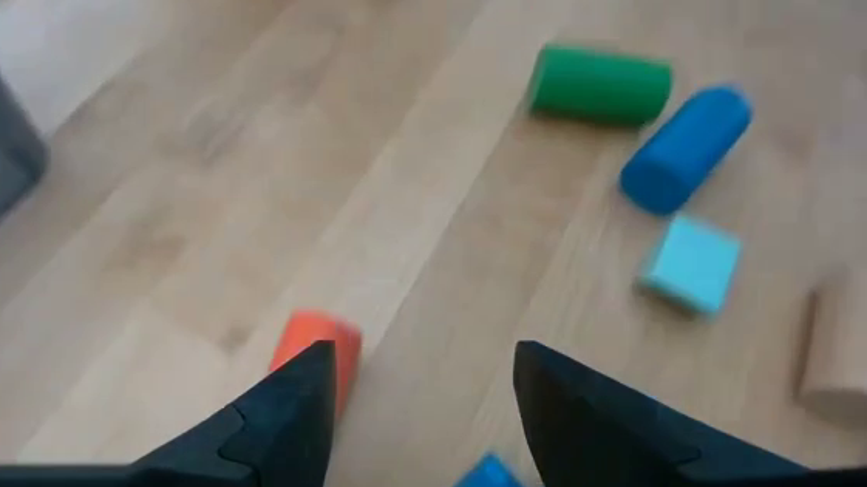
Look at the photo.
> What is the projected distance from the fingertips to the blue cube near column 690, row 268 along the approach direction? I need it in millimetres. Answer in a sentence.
The gripper's remaining advance to be level with the blue cube near column 690, row 268 is 100 mm.
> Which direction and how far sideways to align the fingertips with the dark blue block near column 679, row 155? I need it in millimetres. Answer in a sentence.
Lining my fingers up with the dark blue block near column 679, row 155 takes a sideways move of 121 mm right.
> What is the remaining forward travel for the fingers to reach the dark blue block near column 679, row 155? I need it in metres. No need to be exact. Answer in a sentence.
Projected onto the approach axis, the distance from the fingertips to the dark blue block near column 679, row 155 comes to 0.13 m.
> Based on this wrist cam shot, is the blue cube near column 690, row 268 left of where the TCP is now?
Nope
